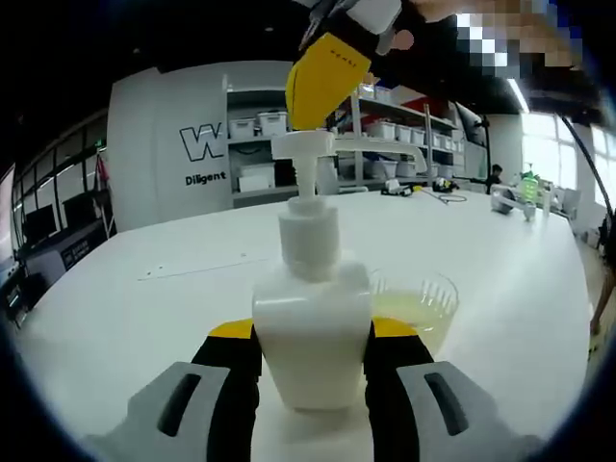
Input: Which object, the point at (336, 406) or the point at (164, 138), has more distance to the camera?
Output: The point at (164, 138).
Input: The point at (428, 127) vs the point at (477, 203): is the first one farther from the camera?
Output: Yes.
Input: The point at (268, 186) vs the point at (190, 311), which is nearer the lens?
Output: The point at (190, 311).
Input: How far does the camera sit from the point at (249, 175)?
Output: 6.6 feet.
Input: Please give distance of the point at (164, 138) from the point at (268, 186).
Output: 4.9 feet.
